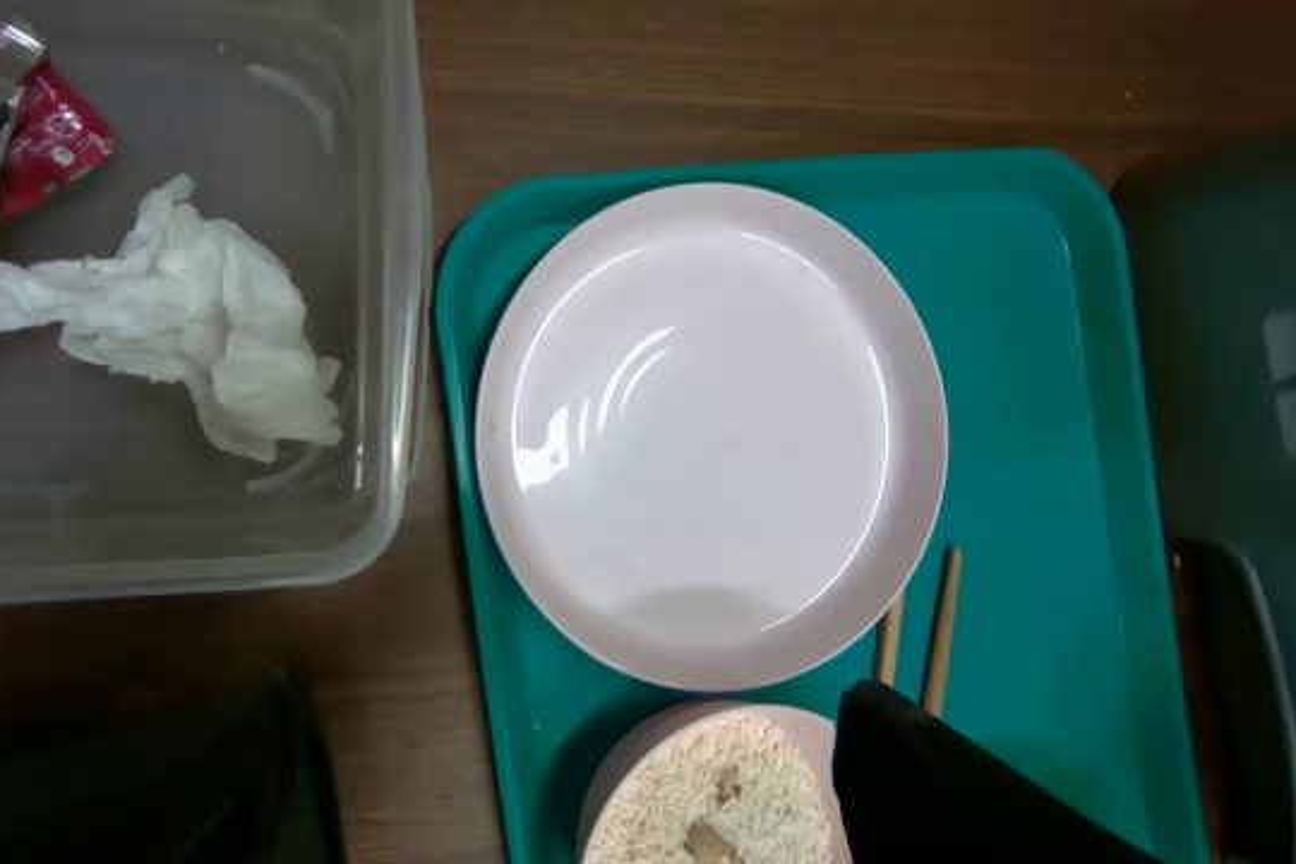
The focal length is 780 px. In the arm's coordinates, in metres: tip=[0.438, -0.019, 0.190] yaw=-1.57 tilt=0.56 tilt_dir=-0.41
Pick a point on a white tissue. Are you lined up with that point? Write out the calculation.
White tissue: at (181, 310)
Where the gripper would land: (441, 552)
Error right in the picture ~ -0.080 m
Error up in the picture ~ 0.076 m
Picture right, in the arm's axes = (cos(yaw), sin(yaw)) = (cos(-1.57), sin(-1.57)) = (0.001, -1.000)
Picture up, in the arm's axes = (-sin(yaw), cos(yaw)) = (1.000, 0.001)
Move = error right * picture right + error up * picture up = -0.080 * (0.001, -1.000) + 0.076 * (1.000, 0.001) = (0.076, 0.080) m
Goal = tip + move = (0.438, -0.019) + (0.076, 0.080) = (0.514, 0.061) m
Distance to move = sqrt(0.076**2 + 0.080**2) = 0.110 m
Lined up (within 0.02 m)? 0.110 >= 0.02, so no
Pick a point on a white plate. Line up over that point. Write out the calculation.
White plate: at (716, 416)
Where the gripper would land: (441, 552)
Error right in the picture ~ 0.104 m
Error up in the picture ~ 0.052 m
Picture right, in the arm's axes = (cos(yaw), sin(yaw)) = (cos(-1.57), sin(-1.57)) = (0.001, -1.000)
Picture up, in the arm's axes = (-sin(yaw), cos(yaw)) = (1.000, 0.001)
Move = error right * picture right + error up * picture up = 0.104 * (0.001, -1.000) + 0.052 * (1.000, 0.001) = (0.052, -0.104) m
Goal = tip + move = (0.438, -0.019) + (0.052, -0.104) = (0.490, -0.123) m
Distance to move = sqrt(0.052**2 + (-0.104)**2) = 0.116 m
Already lined up (within 0.02 m)? 0.116 >= 0.02, so no
